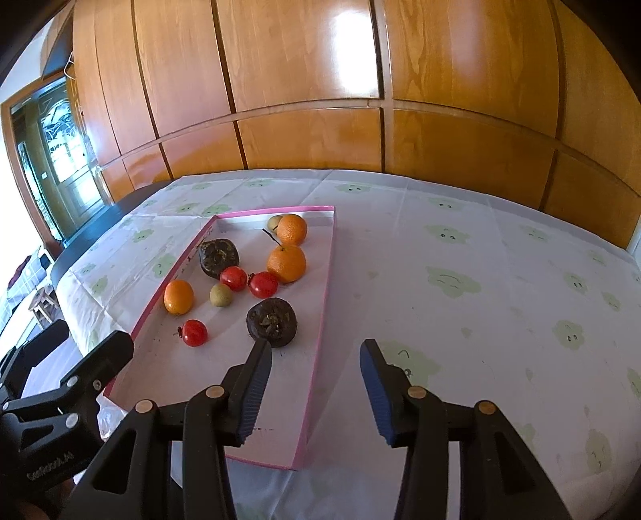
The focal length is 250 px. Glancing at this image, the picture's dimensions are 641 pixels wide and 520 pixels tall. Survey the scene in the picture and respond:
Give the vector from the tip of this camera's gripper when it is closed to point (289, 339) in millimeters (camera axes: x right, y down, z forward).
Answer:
(-23, 12, 66)

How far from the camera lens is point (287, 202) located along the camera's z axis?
1.334 ft

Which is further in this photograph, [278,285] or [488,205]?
[488,205]

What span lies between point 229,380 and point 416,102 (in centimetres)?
51.9

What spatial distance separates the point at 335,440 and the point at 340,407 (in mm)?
26

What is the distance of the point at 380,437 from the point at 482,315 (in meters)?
0.159

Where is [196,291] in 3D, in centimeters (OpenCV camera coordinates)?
(-14.2, 1.5, 26.6)

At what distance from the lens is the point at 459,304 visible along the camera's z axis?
22.3 cm

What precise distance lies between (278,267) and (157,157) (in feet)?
2.783

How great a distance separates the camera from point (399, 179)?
1.443ft

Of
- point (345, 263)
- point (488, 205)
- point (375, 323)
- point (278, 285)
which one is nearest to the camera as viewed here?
point (375, 323)

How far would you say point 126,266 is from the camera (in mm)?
345

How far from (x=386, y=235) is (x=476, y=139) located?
311 mm

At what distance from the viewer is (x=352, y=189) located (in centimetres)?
41.8

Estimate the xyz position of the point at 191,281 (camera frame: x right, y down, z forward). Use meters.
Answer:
(-0.156, 0.003, 0.281)

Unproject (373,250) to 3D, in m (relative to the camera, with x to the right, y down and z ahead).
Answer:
(0.071, -0.036, 0.294)

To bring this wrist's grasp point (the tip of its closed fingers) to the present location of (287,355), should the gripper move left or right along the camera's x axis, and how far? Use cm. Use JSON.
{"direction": "left", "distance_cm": 2.5}

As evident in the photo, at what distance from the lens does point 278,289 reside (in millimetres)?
255

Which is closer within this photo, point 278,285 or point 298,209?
point 278,285

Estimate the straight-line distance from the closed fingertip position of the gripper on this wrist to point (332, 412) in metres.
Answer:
0.072

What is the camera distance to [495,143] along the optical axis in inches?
13.03

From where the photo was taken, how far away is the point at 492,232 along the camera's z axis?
302 millimetres

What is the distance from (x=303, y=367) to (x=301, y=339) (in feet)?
0.089

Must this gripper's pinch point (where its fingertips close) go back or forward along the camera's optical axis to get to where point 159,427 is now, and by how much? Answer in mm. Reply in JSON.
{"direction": "back", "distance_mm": 74}

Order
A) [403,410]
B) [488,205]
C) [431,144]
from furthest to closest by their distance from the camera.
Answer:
[431,144], [488,205], [403,410]

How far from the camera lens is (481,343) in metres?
0.187

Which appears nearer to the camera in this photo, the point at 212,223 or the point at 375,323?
the point at 375,323
